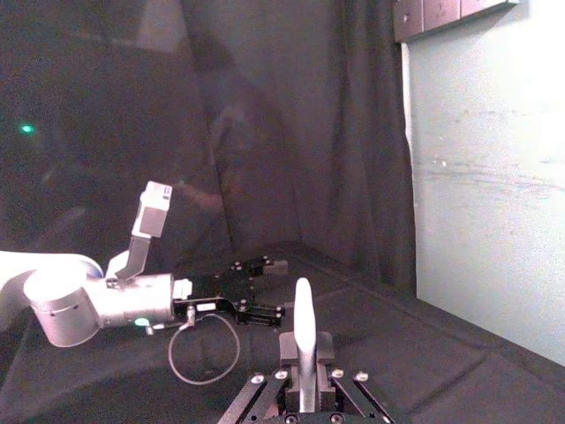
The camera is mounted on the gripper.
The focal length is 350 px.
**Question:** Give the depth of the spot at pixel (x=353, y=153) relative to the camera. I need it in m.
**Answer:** 0.909 metres from the camera.

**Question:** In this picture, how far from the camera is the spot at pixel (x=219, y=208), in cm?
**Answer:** Maybe 88.0 centimetres.

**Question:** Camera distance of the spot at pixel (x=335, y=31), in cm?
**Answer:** Maybe 83.2 centimetres.

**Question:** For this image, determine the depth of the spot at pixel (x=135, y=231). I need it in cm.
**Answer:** Depth: 35.1 centimetres.

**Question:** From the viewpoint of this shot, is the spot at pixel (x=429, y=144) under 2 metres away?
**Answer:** yes

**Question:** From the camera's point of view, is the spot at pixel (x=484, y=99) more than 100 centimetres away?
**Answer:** no

